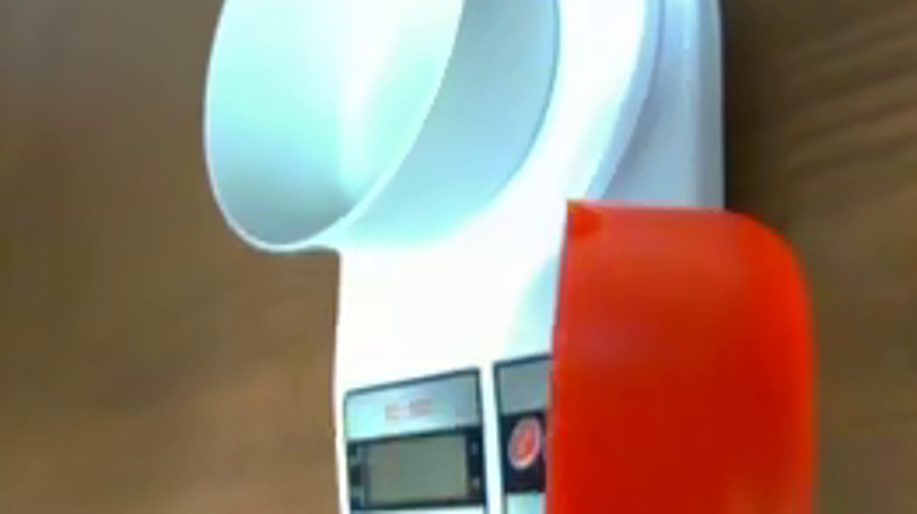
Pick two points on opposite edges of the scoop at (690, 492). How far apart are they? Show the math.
Physical span ~ 2.7 cm
Edges: (550, 481), (815, 502)
Span in the image = sqrt((815 - 550)**2 + (502 - 481)**2) = 266 px
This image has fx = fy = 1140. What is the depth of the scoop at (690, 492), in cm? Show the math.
Distance from the camera = focal length * physical span / span in the image = 1140 * 2.7 / 266 = 11.6 cm
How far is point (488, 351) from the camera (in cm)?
33.9
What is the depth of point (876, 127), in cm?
28.4
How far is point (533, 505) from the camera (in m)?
0.325
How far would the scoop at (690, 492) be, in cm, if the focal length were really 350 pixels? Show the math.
Distance from the camera = focal length * physical span / span in the image = 350 * 2.7 / 266 = 3.6 cm
